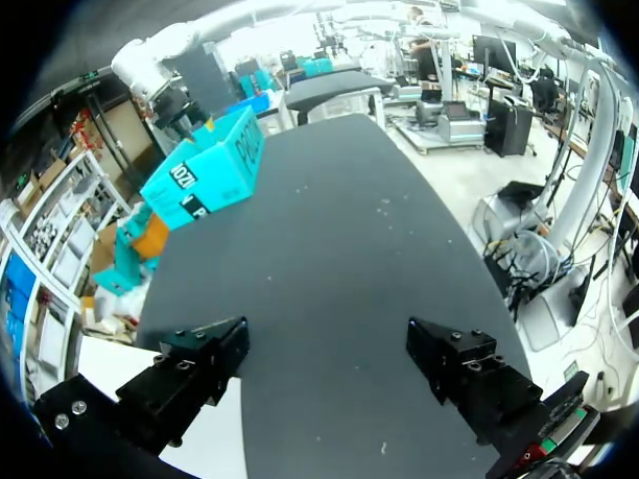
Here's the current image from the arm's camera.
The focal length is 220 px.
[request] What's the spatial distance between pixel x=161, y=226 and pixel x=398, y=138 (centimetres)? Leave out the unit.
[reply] 233.2
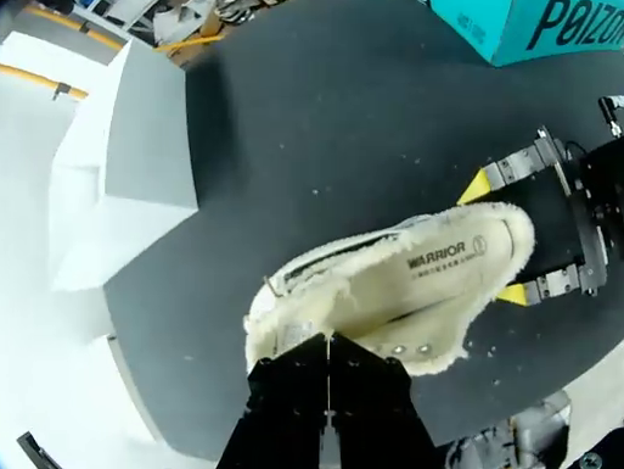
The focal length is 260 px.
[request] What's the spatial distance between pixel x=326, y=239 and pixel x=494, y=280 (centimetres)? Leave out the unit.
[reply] 16.0
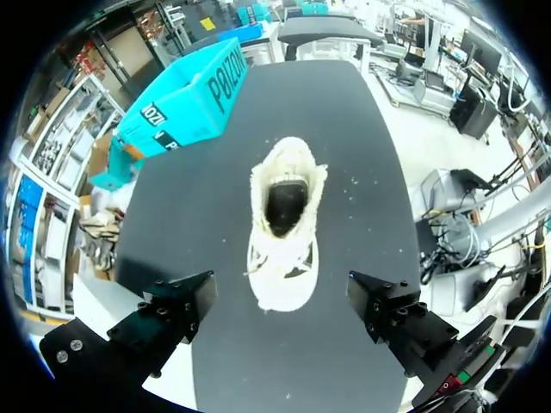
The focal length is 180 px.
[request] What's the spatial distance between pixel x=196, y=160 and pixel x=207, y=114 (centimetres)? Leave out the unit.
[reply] 11.2
